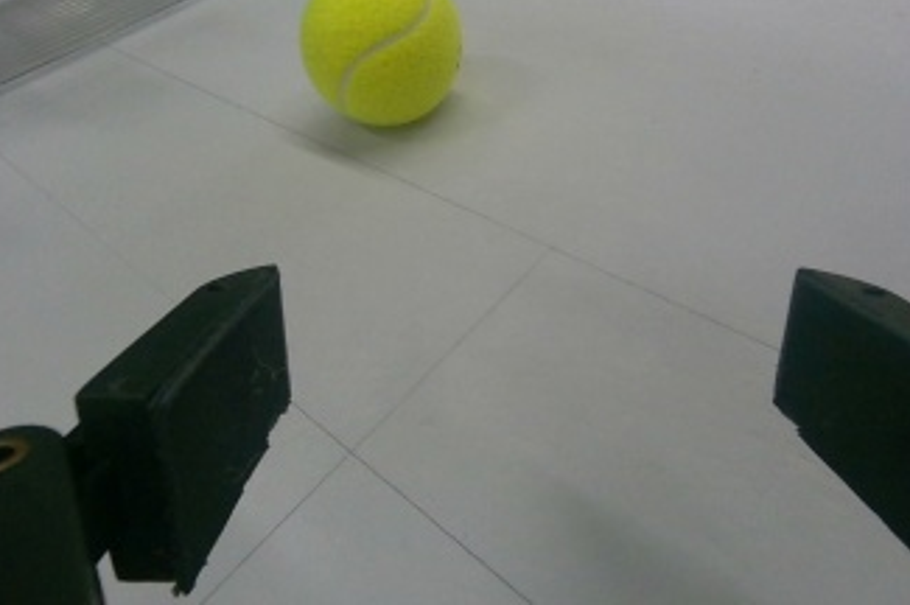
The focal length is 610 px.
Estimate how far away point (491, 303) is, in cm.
19.5
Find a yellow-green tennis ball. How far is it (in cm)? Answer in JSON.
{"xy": [382, 37], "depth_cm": 22.9}
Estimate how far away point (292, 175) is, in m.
0.258
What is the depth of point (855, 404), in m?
0.080
